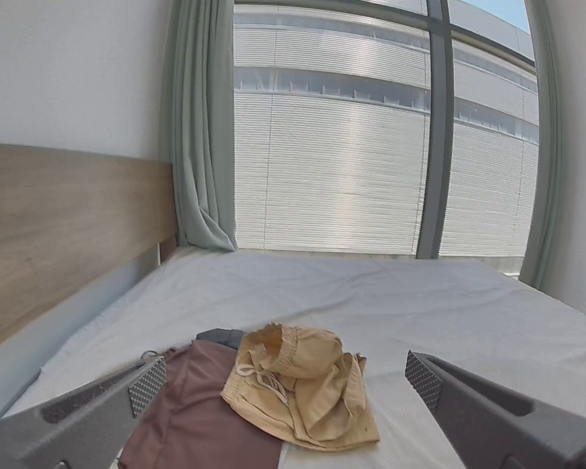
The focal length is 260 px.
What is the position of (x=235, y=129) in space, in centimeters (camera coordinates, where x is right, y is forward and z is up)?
(-32.3, 138.5, 60.1)

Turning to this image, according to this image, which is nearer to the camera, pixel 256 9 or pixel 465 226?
pixel 256 9

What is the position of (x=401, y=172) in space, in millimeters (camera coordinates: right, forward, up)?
(701, 1573, 400)

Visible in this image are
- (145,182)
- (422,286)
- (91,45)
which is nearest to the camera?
(91,45)

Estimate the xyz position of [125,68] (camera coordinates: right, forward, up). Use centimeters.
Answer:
(-66.6, 80.1, 66.7)

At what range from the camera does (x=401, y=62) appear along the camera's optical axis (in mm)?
1444

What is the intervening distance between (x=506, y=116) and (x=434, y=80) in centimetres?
65.8

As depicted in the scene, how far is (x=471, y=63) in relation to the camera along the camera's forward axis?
1.449m

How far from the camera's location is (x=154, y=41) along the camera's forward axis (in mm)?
982

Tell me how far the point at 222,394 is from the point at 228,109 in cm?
128.6

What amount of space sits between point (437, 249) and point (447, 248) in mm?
106

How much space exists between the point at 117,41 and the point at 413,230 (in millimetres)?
1898

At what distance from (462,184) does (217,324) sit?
1708 mm

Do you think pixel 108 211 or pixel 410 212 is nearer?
pixel 108 211

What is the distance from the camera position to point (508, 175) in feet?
5.142

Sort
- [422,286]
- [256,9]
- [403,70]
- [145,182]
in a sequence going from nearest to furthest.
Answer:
[145,182], [422,286], [256,9], [403,70]

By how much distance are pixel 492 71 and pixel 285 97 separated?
1636mm

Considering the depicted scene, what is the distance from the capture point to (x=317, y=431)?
37.7 centimetres

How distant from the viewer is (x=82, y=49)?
0.532 meters

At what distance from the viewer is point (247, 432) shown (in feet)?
1.130

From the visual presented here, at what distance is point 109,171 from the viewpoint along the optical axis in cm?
72.6

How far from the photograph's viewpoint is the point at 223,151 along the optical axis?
4.210 ft
